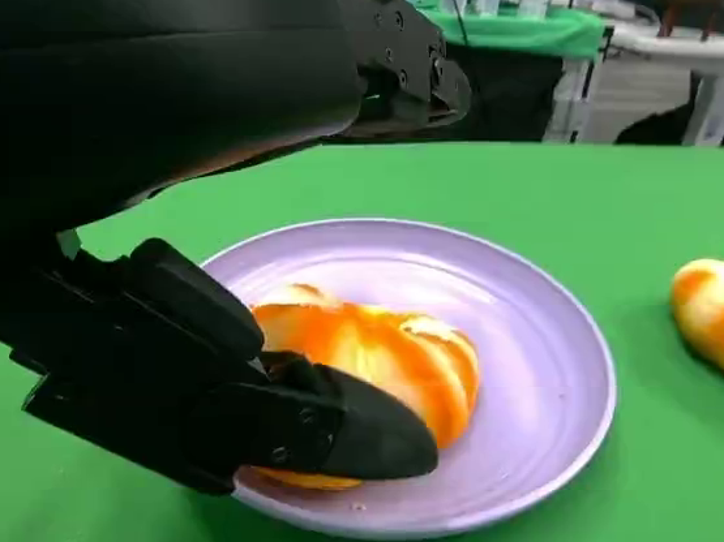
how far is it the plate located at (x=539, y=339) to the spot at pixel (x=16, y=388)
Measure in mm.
239 millimetres
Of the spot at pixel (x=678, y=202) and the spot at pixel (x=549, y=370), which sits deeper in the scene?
the spot at pixel (x=678, y=202)
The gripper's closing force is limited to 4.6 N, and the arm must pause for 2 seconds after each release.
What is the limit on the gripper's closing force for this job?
The gripper's closing force is limited to 4.6 N.
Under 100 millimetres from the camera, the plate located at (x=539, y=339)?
no
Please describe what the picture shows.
A black robotic gripper is positioned over an orange and cream bread-like object on a light purple plate, which rests on a green surface with a similar object off to the right.
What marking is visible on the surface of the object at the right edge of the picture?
Orange patches on a pale surface
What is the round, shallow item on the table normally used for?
Serving or holding food
